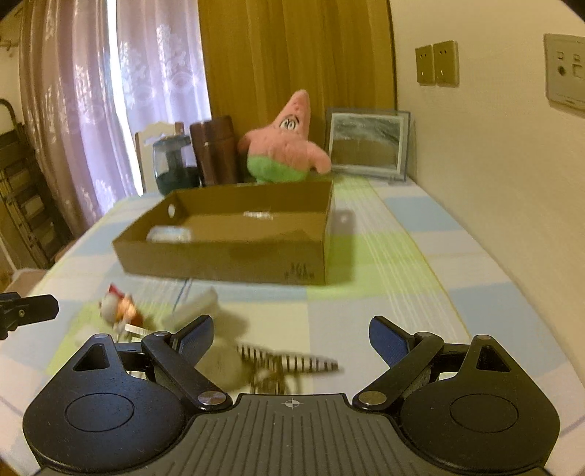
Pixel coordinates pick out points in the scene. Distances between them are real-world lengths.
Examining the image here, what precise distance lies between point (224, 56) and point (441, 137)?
55.2cm

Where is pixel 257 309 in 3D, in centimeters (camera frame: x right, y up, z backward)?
(-4.1, -6.6, -31.3)

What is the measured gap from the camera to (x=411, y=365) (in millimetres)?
69

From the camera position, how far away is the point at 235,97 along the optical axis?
0.617m

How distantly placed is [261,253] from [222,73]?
0.549 m

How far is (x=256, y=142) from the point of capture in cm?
60.8

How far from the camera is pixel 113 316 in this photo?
0.280m

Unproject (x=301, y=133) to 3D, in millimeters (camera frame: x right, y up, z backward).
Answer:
(23, 283, -607)

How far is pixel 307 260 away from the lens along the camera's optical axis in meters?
0.316

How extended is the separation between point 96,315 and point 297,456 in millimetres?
402

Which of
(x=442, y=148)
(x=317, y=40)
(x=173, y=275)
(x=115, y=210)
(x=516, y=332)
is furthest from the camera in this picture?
(x=115, y=210)

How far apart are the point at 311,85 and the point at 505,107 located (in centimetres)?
49.1

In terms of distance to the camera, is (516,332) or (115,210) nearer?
(516,332)

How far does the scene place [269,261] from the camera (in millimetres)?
325

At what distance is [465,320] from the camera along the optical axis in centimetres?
25.5

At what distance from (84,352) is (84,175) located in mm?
2067

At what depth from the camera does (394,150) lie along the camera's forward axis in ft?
1.907

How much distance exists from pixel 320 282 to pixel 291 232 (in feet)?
0.480

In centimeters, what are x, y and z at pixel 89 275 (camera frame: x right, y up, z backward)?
(-37.6, -4.2, -40.3)

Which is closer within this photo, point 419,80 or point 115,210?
point 419,80

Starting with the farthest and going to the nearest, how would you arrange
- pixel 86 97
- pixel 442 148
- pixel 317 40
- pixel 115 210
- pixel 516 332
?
pixel 86 97 → pixel 115 210 → pixel 317 40 → pixel 442 148 → pixel 516 332

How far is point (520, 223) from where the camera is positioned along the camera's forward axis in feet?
0.874
